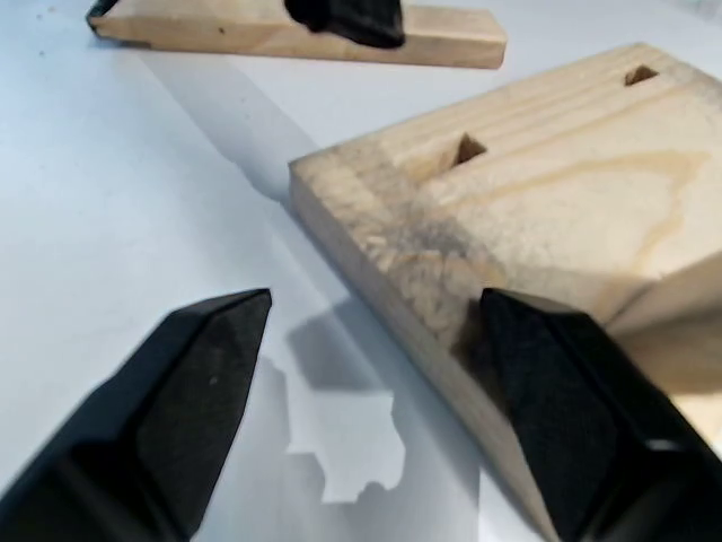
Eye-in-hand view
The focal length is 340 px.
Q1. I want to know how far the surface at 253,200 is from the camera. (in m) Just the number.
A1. 0.148

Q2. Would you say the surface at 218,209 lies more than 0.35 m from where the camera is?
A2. No.

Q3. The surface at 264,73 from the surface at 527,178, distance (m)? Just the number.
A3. 0.167

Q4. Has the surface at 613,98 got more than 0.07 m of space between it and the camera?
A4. Yes.

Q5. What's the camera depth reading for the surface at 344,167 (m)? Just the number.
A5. 0.128

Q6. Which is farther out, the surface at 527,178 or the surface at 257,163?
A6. surface at 257,163

